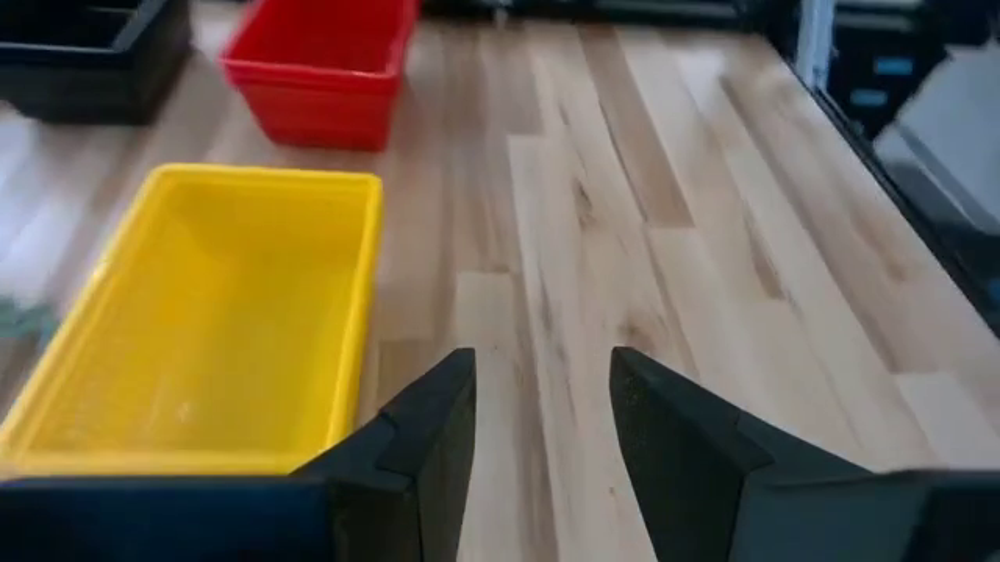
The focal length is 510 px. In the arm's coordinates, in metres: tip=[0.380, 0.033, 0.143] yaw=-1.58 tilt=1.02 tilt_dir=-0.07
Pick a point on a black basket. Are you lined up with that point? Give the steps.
Black basket: at (91, 52)
Going straight down, the gripper lands at: (498, 537)
Offset right in the image ~ -0.272 m
Offset up in the image ~ 0.270 m
Image right, in the arm's axes = (cos(yaw), sin(yaw)) = (cos(-1.58), sin(-1.58)) = (-0.009, -1.000)
Image up, in the arm's axes = (-sin(yaw), cos(yaw)) = (1.000, -0.009)
Move = offset right * image right + offset up * image up = -0.272 * (-0.009, -1.000) + 0.270 * (1.000, -0.009) = (0.272, 0.270) m
Target = tip + move = (0.380, 0.033) + (0.272, 0.270) = (0.652, 0.303) m
Length of the move = sqrt(0.272**2 + 0.270**2) = 0.383 m
Lined up (within 0.02 m)? 0.383 >= 0.02, so no
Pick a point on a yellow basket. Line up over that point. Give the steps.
Yellow basket: at (192, 381)
Going straight down, the gripper lands at: (498, 537)
Offset right in the image ~ -0.159 m
Offset up in the image ~ 0.069 m
Image right, in the arm's axes = (cos(yaw), sin(yaw)) = (cos(-1.58), sin(-1.58)) = (-0.009, -1.000)
Image up, in the arm's axes = (-sin(yaw), cos(yaw)) = (1.000, -0.009)
Move = offset right * image right + offset up * image up = -0.159 * (-0.009, -1.000) + 0.069 * (1.000, -0.009) = (0.070, 0.158) m
Target = tip + move = (0.380, 0.033) + (0.070, 0.158) = (0.450, 0.191) m
Length of the move = sqrt(0.070**2 + 0.158**2) = 0.173 m
Lined up before moving (within 0.02 m)? 0.173 >= 0.02, so no
